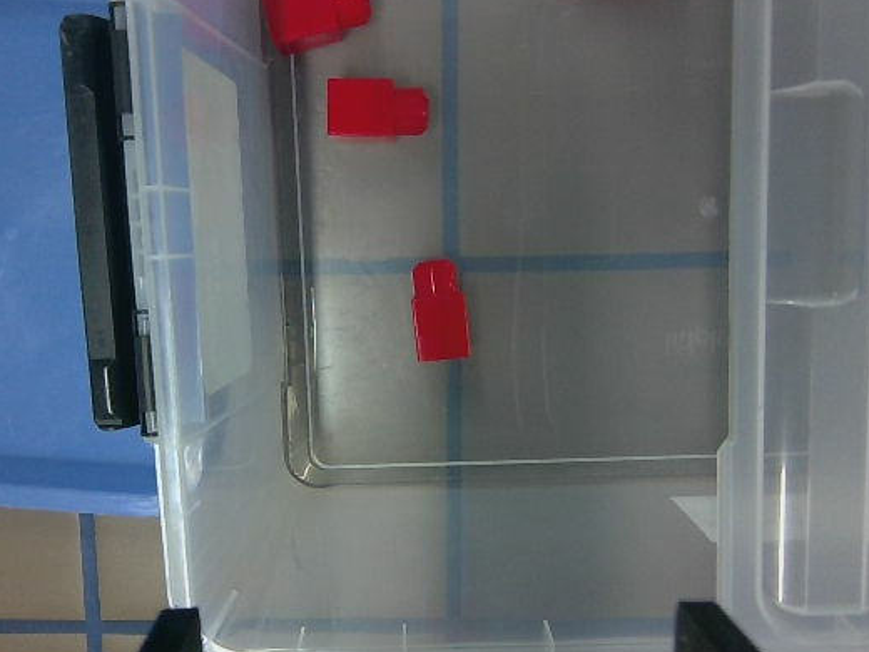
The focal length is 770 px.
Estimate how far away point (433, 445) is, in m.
0.487
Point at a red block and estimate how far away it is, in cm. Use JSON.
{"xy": [442, 318], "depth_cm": 44.1}
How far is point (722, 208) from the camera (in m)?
0.462
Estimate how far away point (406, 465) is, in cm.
48.9
